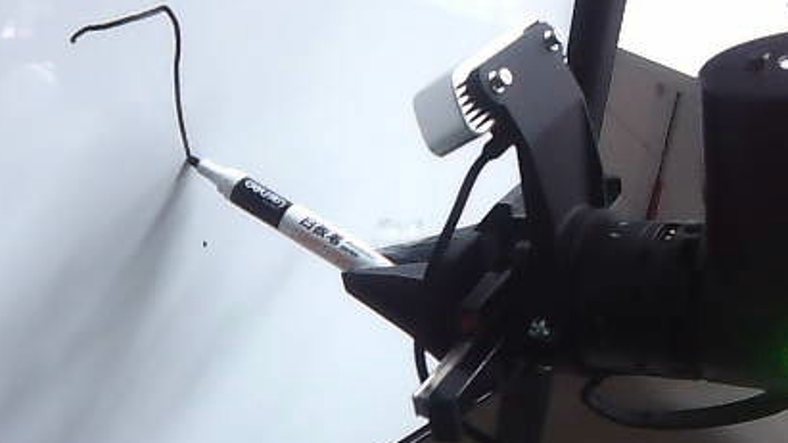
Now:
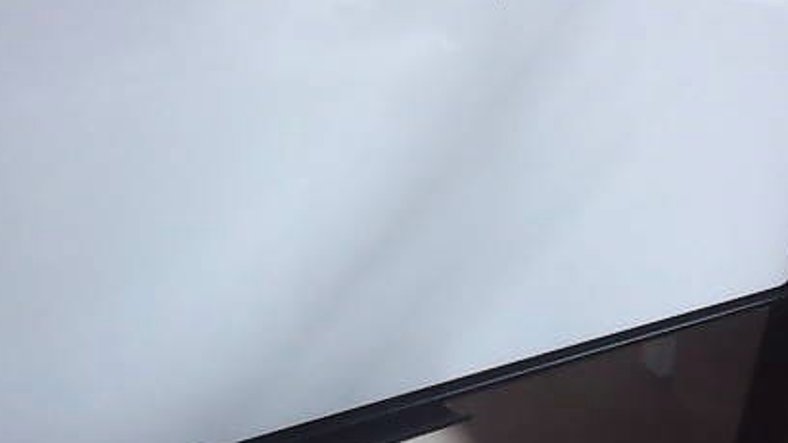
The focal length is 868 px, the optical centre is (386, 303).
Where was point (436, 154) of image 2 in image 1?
[167, 390]
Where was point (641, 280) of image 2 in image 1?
[386, 415]
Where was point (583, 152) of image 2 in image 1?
[315, 339]
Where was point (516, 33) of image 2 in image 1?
[232, 270]
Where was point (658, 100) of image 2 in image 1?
hidden
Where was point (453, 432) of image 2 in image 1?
hidden
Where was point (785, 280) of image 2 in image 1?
hidden
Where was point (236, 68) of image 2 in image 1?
out of view
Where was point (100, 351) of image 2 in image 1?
out of view
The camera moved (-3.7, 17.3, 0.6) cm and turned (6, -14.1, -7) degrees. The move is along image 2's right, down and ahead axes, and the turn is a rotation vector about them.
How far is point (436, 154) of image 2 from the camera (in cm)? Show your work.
Same point in image 1: (167, 390)
Lens distortion: small
Without the rotation = (167, 390) rotated by (-6, 14.1, 7) degrees = (369, 465)
Disparity in y = 465 − 154 = 311 px
Pixels from centre = 465 − 303 = 162 px
Depth = (focal length × move down − pixels from centre × move ahead) / disparity = (868 × 17.3 − 162 × 0.6) / 311 = (15016.4 − 97.2) / 311 = 14919.2 / 311 = 48.0 cm
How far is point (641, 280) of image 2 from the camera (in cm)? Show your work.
Same point in image 1: (386, 415)
Lens distortion: small
Without the rotation = (386, 415) rotated by (-6, 14.1, 7) degrees = (585, 527)
Disparity in y = 527 − 280 = 247 px
Pixels from centre = 527 − 303 = 224 px
Depth = (focal length × move down − pixels from centre × move ahead) / disparity = (868 × 17.3 − 224 × 0.6) / 247 = (15016.4 − 134.4) / 247 = 14882 / 247 = 60.3 cm
